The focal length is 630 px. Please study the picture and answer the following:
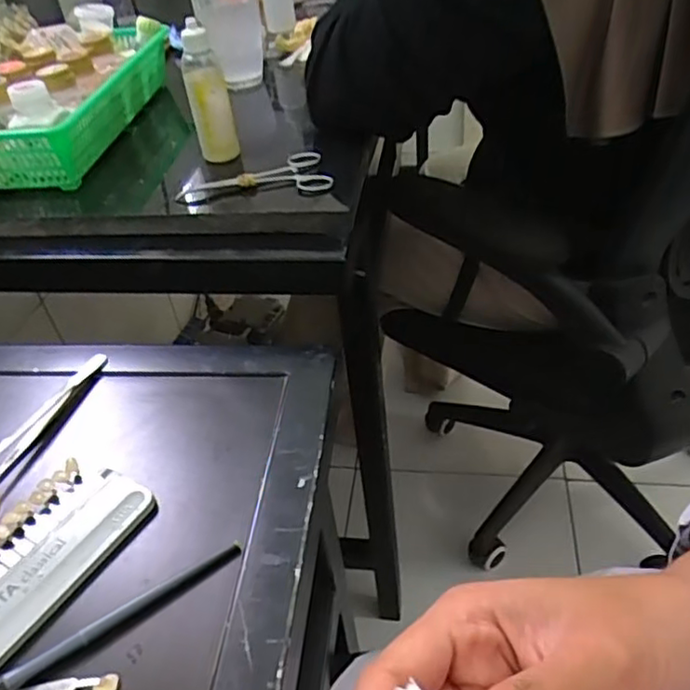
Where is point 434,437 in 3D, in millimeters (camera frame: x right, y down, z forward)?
(181, 187, 1274)

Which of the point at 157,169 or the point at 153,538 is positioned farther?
the point at 157,169

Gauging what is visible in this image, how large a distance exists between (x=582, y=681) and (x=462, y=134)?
1.012 metres

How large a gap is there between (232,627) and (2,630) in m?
0.113

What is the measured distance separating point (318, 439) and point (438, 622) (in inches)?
8.20

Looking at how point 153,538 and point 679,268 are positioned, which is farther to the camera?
point 679,268

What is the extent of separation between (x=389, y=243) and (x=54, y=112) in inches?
17.25

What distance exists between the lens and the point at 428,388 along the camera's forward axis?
4.632 ft

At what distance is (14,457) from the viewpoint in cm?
40.5

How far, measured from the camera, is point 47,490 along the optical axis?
378mm

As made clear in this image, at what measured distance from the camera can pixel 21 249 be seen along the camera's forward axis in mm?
528

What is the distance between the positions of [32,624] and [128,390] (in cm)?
17.3

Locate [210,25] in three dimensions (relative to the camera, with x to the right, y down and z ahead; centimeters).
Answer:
(-14.2, -33.7, 68.3)

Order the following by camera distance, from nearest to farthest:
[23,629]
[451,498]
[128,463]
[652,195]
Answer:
[23,629] → [128,463] → [652,195] → [451,498]

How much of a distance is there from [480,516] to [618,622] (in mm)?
1059

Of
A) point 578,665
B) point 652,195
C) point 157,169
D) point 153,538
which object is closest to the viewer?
point 578,665

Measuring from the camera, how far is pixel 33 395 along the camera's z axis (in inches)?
18.09

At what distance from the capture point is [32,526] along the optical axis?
14.10 inches

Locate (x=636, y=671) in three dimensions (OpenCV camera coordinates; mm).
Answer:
(78, 87, 165)

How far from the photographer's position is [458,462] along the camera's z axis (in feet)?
4.041

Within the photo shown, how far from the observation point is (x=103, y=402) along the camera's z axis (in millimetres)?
440

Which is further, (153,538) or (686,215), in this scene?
(686,215)

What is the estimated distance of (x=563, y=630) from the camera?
177 millimetres
